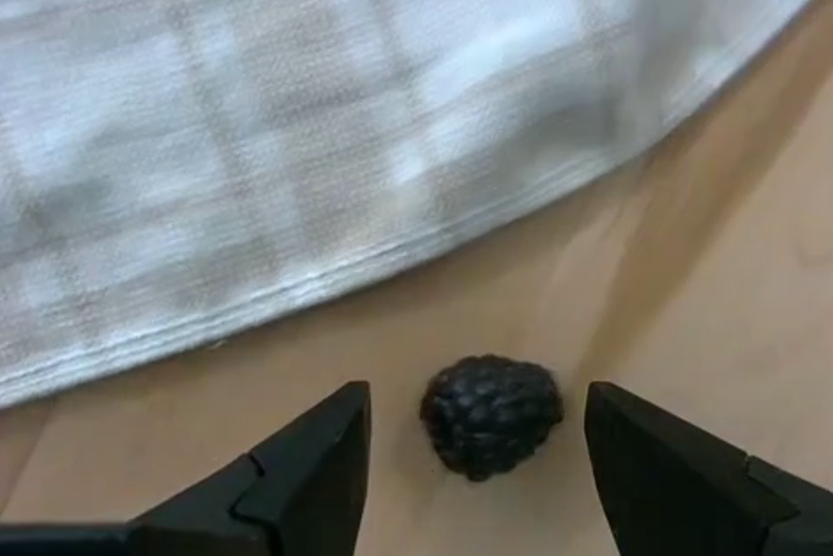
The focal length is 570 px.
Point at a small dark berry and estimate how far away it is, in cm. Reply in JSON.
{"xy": [491, 413], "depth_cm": 11.0}
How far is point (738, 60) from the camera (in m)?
0.121
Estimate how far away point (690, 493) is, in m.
0.072
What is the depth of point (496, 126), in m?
0.109
